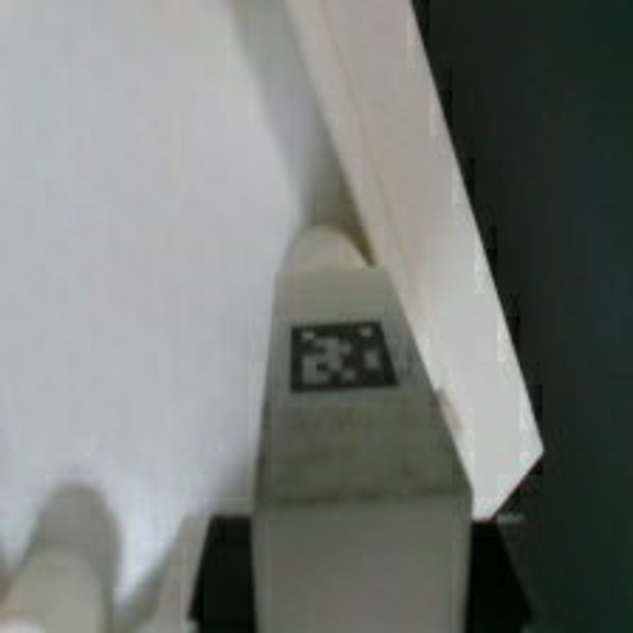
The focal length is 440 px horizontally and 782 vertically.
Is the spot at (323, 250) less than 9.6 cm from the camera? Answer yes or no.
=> No.
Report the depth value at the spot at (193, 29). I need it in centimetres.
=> Around 14.2 cm.
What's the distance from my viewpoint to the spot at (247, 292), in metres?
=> Around 0.155 m.
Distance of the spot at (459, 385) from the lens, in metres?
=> Around 0.138 m.
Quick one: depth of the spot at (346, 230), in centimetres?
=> Around 15.6 cm.
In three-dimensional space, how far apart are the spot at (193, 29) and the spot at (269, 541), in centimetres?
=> Around 11.2 cm.
